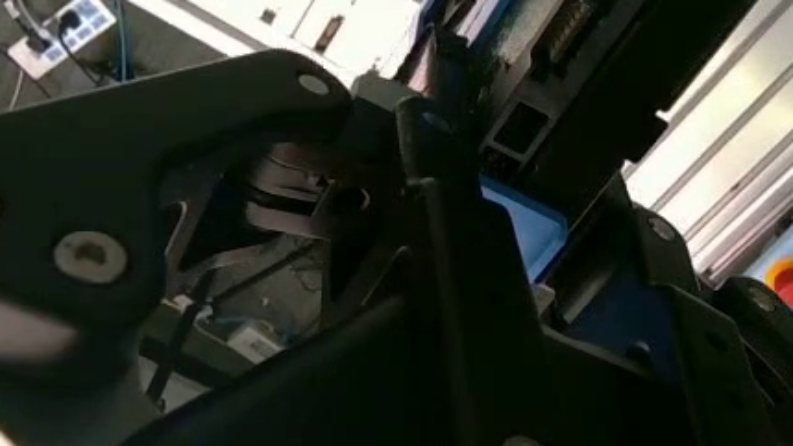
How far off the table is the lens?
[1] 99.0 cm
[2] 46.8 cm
[2]
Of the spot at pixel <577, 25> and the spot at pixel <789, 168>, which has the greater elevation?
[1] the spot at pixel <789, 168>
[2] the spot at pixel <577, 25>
[2]
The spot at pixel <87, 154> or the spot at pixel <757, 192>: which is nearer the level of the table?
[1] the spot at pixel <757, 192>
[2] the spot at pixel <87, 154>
[1]
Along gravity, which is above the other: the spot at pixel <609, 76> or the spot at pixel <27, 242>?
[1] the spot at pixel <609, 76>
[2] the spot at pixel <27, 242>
[2]
